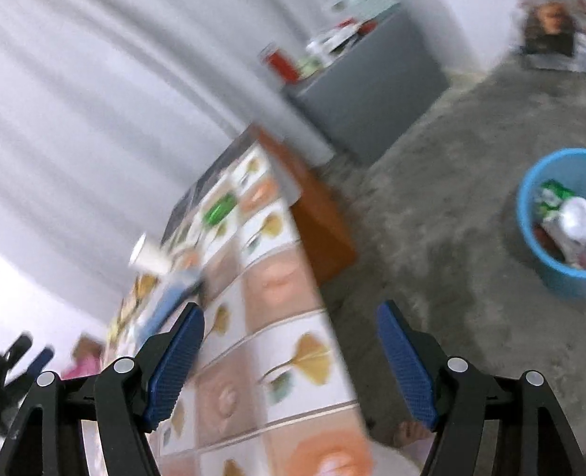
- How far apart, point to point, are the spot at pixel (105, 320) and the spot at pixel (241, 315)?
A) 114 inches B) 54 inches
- B)
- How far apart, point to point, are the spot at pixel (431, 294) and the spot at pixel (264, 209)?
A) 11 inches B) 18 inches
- B)
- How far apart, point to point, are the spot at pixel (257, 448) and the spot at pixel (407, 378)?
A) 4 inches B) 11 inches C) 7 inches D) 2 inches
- C)
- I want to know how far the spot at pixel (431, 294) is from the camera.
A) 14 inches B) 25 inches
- B)
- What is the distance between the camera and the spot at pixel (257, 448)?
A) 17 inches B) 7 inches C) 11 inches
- B)
